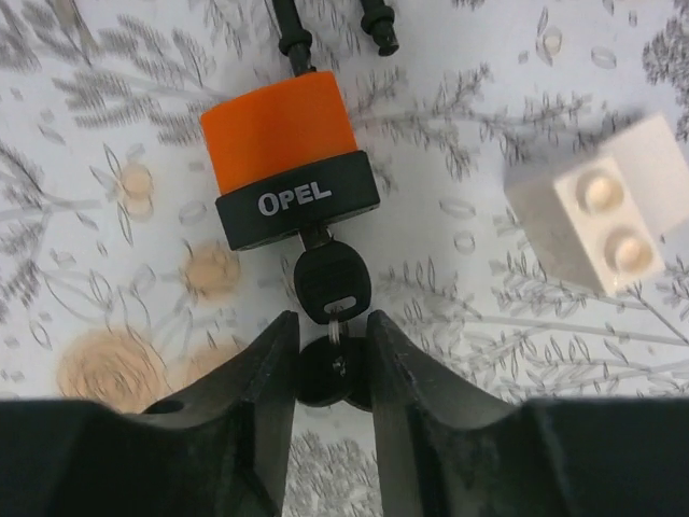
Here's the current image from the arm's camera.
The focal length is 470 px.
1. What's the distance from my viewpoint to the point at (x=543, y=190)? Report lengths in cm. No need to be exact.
The point at (x=543, y=190) is at a depth of 12 cm.
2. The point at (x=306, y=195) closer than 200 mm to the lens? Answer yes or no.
yes
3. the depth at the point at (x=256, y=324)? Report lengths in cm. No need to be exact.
The point at (x=256, y=324) is at a depth of 16 cm.
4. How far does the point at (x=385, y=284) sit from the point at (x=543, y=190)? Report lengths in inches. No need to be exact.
Measured point to point, the point at (x=543, y=190) and the point at (x=385, y=284) are 2 in apart.
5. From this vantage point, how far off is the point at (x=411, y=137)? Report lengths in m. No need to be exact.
Seen from the camera, the point at (x=411, y=137) lies at a depth of 0.15 m.
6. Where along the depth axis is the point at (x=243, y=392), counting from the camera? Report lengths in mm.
The point at (x=243, y=392) is at a depth of 82 mm.
